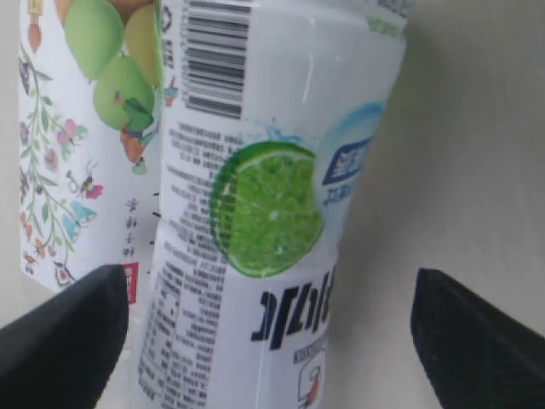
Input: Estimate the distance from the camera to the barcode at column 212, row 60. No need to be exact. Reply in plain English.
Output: The barcode at column 212, row 60 sits about 95 mm away.
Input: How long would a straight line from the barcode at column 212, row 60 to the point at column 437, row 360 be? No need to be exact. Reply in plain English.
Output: Roughly 91 mm.
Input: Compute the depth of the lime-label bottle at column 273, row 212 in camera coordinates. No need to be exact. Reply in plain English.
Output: About 105 mm.
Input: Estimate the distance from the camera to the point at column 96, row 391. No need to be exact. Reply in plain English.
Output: I'd estimate 102 mm.
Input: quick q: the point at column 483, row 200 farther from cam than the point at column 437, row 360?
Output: Yes.
